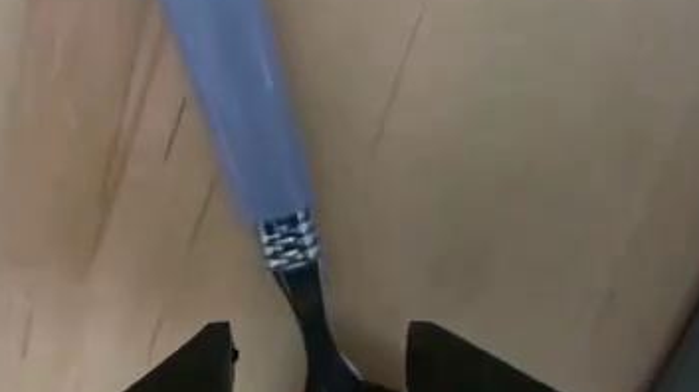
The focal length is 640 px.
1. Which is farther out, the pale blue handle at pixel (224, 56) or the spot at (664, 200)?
the spot at (664, 200)
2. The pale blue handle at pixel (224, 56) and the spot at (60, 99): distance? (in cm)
about 3.0 cm
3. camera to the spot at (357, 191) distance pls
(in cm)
about 11.1 cm
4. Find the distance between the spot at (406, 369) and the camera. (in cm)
about 10.8 cm
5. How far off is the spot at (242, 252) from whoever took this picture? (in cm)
about 10.9 cm
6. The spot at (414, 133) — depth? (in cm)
about 11.0 cm
